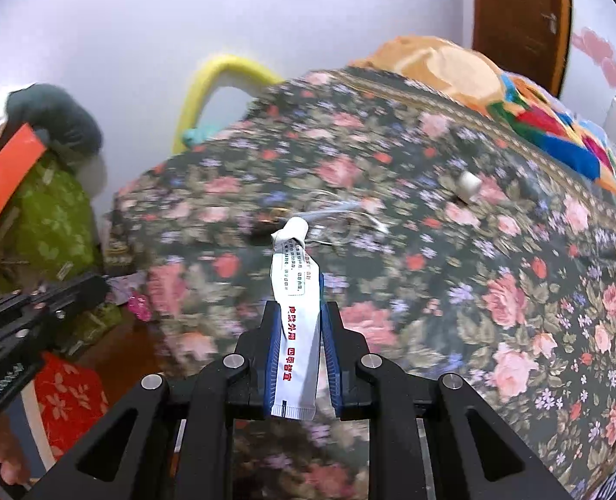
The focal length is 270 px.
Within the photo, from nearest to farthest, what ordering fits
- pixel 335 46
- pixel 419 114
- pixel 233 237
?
pixel 233 237 → pixel 419 114 → pixel 335 46

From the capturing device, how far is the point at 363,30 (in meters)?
1.073

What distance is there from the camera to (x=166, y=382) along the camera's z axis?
0.064 m

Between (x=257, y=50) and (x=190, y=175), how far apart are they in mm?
882

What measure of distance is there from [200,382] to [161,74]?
1062 mm

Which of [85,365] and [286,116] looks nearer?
[286,116]

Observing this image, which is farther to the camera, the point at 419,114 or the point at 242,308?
the point at 419,114

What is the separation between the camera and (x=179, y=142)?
0.907 m

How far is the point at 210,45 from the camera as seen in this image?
742mm

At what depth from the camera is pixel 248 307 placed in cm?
26.4

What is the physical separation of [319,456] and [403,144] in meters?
0.435

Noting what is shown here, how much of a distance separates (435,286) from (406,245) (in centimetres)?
5.9

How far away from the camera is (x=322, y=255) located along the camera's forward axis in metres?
0.292

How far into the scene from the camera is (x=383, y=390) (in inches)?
2.56

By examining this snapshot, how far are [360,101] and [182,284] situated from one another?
453 millimetres

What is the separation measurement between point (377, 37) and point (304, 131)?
1.332 meters

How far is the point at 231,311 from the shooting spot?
268 mm

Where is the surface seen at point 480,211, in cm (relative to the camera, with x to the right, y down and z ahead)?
(23.0, -4.9, 29.8)

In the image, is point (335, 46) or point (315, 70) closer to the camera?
point (315, 70)

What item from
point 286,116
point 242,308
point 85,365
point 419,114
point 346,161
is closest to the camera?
point 242,308

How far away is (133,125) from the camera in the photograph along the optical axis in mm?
761

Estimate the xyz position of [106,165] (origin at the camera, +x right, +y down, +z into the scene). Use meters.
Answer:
(-0.775, -0.325, 0.772)

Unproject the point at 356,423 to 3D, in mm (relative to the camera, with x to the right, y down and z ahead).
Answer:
(42, 144, 185)
